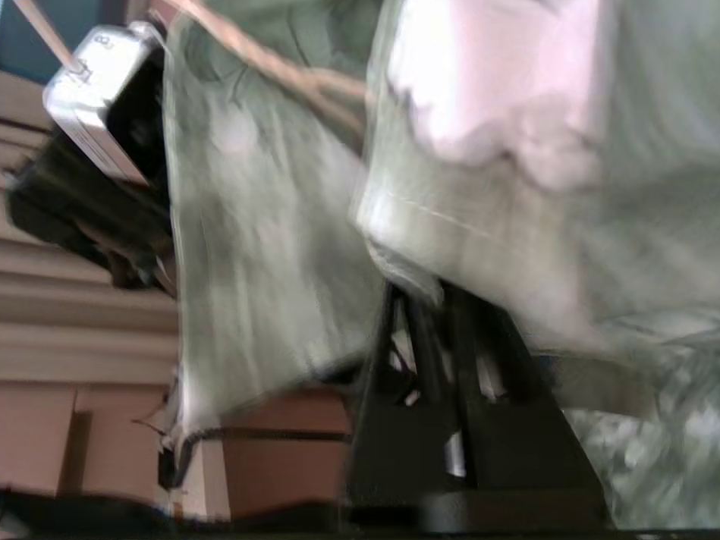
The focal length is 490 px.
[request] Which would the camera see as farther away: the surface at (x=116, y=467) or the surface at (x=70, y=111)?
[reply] The surface at (x=116, y=467)
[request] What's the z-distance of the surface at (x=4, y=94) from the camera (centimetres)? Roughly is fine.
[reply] 118cm
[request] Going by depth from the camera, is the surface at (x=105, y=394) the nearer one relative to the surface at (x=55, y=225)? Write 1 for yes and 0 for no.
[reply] 0
